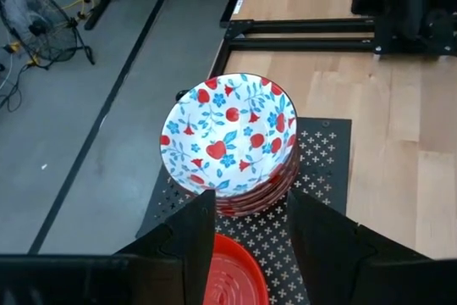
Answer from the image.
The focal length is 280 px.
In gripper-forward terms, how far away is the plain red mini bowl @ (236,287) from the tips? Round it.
I'd say 10 cm.
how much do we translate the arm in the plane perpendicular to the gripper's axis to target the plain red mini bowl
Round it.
About 0 cm to the left and 15 cm down.
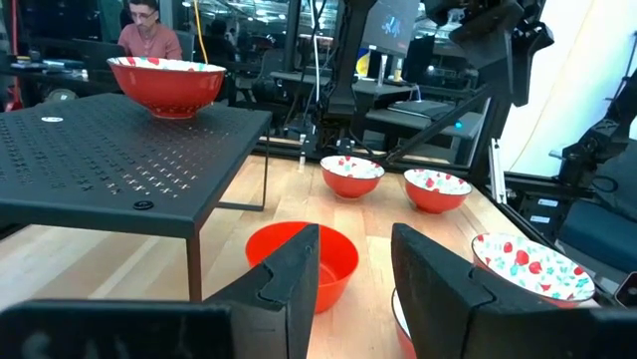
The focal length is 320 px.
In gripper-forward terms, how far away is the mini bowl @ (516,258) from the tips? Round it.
I'd say 22 cm.
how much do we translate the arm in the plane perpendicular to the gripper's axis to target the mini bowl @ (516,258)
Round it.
About 21 cm to the right and 15 cm down.
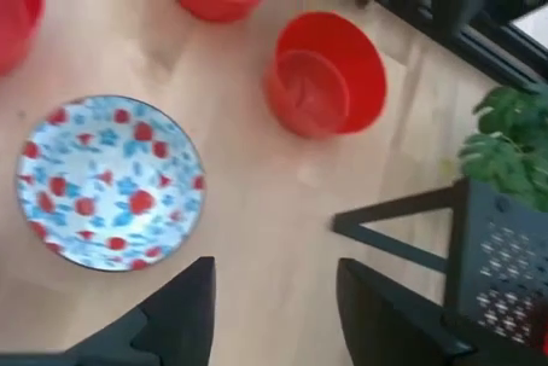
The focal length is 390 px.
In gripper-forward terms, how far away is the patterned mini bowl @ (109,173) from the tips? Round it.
I'd say 20 cm.
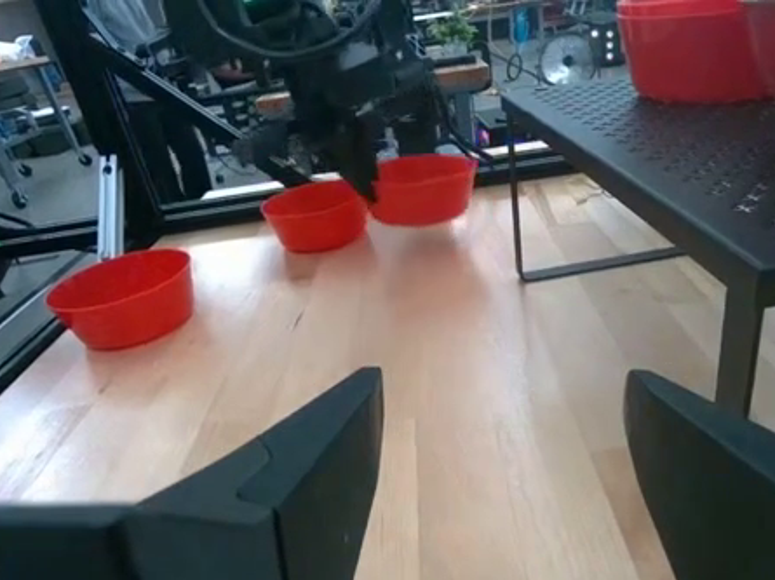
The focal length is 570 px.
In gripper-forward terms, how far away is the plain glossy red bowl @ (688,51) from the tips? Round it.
I'd say 23 cm.
